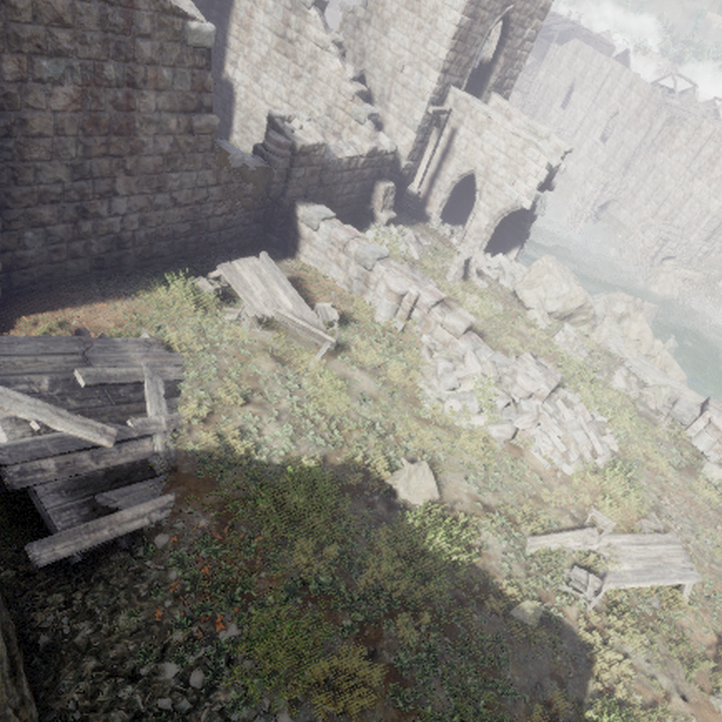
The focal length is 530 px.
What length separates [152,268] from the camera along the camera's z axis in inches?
596

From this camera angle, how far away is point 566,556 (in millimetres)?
10596

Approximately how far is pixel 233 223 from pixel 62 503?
10536 mm

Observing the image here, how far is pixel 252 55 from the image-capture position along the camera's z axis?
74.3 ft

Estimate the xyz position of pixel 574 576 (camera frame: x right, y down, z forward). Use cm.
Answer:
(428, 431, 997)

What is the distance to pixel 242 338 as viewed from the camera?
44.5 feet

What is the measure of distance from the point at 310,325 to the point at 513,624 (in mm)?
9083

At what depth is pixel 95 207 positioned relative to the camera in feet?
42.4

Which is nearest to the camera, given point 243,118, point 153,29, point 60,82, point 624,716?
point 624,716

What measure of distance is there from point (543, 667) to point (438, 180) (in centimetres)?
2162

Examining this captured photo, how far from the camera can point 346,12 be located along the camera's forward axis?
84.4 ft

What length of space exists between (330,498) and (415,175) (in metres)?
20.0

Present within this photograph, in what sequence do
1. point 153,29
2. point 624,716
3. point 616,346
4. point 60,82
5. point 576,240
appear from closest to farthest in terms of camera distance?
1. point 624,716
2. point 60,82
3. point 153,29
4. point 616,346
5. point 576,240

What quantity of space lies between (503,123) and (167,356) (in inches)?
685

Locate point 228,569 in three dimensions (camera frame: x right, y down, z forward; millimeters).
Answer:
(-2106, 3403, 8563)

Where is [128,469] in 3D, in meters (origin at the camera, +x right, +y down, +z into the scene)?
(-3.93, 1.91, 9.37)

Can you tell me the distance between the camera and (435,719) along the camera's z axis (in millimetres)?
7410

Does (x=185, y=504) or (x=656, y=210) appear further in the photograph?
(x=656, y=210)

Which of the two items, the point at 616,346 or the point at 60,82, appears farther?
the point at 616,346

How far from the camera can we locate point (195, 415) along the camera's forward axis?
11.1m

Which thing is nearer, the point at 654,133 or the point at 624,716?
the point at 624,716

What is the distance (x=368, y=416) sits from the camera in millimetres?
12529

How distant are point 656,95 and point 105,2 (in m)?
48.5
